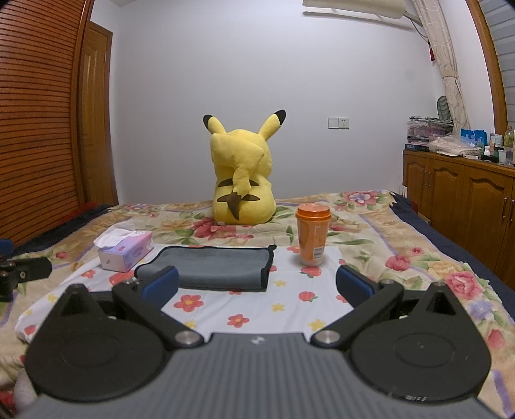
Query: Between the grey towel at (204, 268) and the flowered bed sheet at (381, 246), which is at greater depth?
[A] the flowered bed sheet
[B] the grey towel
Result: A
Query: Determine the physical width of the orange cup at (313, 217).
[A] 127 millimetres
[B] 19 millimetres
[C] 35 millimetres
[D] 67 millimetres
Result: D
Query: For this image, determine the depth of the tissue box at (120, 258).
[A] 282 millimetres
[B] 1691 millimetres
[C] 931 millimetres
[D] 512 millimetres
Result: D
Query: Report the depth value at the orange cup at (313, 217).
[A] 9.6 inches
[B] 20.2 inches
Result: B
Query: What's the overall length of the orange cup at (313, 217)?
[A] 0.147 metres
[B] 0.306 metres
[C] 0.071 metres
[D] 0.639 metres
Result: A
